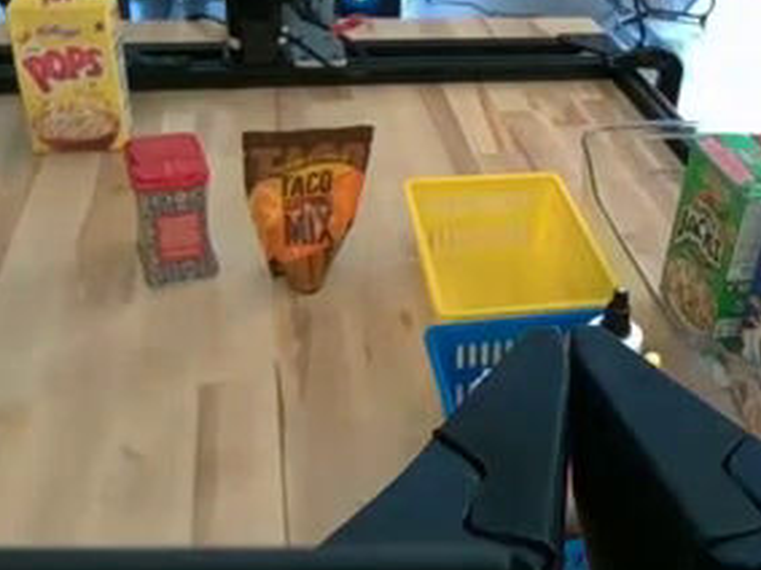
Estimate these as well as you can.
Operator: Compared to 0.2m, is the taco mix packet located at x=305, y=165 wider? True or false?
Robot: False.
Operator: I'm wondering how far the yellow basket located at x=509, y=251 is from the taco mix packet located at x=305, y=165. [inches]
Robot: About 6.4in.
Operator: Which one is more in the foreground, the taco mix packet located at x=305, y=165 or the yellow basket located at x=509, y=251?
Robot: Pretty sure it's the taco mix packet.
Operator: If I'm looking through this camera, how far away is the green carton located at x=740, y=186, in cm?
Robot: It's 49.6cm away.
